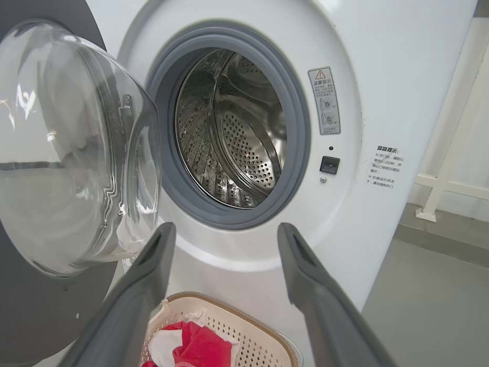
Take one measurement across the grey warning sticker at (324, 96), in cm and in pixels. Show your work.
Real size ≈ 8.3 cm
Endpoints: (319, 68), (331, 134)
Size in pixels = √((331 - 319)² + (134 - 68)²) = 67 px
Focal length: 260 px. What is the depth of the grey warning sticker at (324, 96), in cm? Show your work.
Depth = focal length · real size / size in pixels = 260 · 8.3 / 67 = 32.2 cm
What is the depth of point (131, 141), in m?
0.343
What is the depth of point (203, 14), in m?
0.375
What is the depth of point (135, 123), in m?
0.349
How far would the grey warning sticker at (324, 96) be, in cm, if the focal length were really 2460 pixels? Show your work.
Depth = focal length · real size / size in pixels = 2460 · 8.3 / 67 = 304.7 cm
